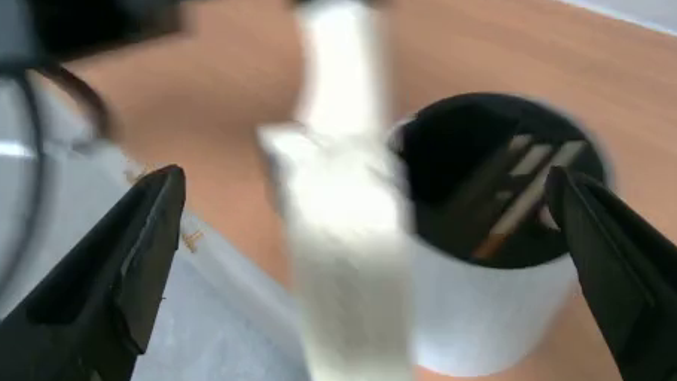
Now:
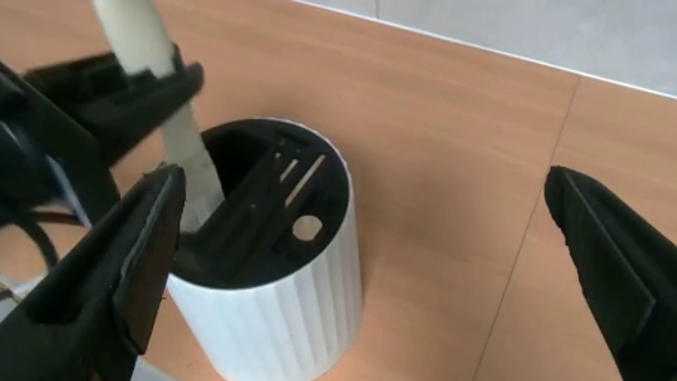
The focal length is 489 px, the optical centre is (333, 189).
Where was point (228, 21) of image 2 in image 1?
out of view
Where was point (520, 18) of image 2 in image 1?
out of view
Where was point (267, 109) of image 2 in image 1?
[453, 86]
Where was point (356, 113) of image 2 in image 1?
[551, 101]
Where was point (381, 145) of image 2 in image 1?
hidden
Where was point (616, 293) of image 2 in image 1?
on the gripper
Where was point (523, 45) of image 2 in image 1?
out of view
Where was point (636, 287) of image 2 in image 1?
on the gripper
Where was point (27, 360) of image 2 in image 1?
on the gripper
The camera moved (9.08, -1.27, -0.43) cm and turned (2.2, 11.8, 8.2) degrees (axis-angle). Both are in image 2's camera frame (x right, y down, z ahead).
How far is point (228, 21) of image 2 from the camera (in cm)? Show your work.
Match in image 1: out of view, so can't triangulate
Depth ≈ 78.7 cm
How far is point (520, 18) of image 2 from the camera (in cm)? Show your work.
Match in image 1: out of view, so can't triangulate
Depth ≈ 64.4 cm
